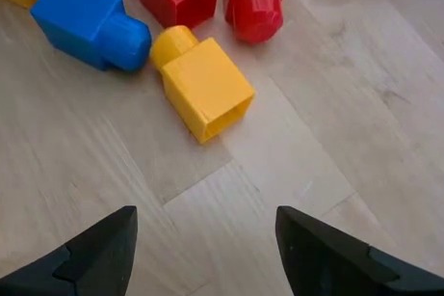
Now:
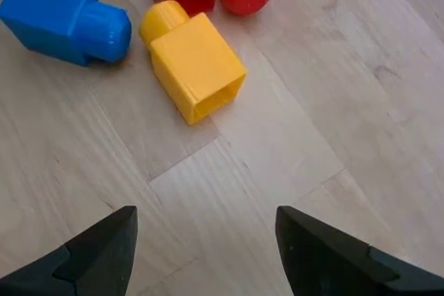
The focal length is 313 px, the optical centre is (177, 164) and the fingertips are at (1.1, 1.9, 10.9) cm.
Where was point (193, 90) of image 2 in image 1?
[205, 111]
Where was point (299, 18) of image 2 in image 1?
[307, 46]
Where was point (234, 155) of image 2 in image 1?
[246, 180]
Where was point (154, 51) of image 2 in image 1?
[166, 74]
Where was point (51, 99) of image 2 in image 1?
[70, 119]
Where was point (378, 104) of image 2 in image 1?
[388, 129]
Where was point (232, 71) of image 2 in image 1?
[241, 92]
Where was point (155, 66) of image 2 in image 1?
[166, 87]
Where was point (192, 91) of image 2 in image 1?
[203, 111]
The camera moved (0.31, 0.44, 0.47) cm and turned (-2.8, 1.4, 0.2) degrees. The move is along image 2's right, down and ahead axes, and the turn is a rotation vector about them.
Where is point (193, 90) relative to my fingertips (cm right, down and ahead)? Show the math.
Match in image 1: (205, 111)
Lens distortion: small
With the camera's turn undone = (205, 111) rotated by (2.8, -1.4, -0.2) degrees = (197, 95)
Disparity in y = 95 - 90 = 5 px, too small to triangulate
Depth by eye ~ 14.3 cm
Right of the camera = (x - centre x) * depth / focal length = (193 - 177) * 14.3 / 313 = 0.7 cm
Down from the camera = (y - centre y) * depth / focal length = (90 - 164) * 14.3 / 313 = -3.4 cm
From the fingertips = (right, down, depth) - fingertips = (0.7, -3.4, 14.3) - (1.1, 1.9, 10.9) = (-0.4, -5.3, 3.4) cm
If I closed now, would that point be between the fingertips? no
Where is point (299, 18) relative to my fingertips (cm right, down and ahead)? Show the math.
Match in image 1: (307, 46)
Lens distortion: small
With the camera's turn undone = (307, 46) rotated by (2.8, -1.4, -0.2) degrees = (300, 29)
Disparity in y = 29 - 18 = 11 px
Pixels from centre = 29 - 164 = -135 px
Depth = (focal length * move down - pixels from centre * move ahead) / disparity = (313 * 0.44 - (-135) * 0.47) / 11 = (137.72 - (-63.45)) / 11 = 201.17 / 11 = 18.3 cm
Right of the camera = (x - centre x) * depth / focal length = (299 - 177) * 18.3 / 313 = 7.1 cm
Down from the camera = (y - centre y) * depth / focal length = (18 - 164) * 18.3 / 313 = -8.5 cm
From the fingertips = (right, down, depth) - fingertips = (7.1, -8.5, 18.3) - (1.1, 1.9, 10.9) = (6.0, -10.4, 7.4) cm
If I closed now, would that point be between the fingertips? no
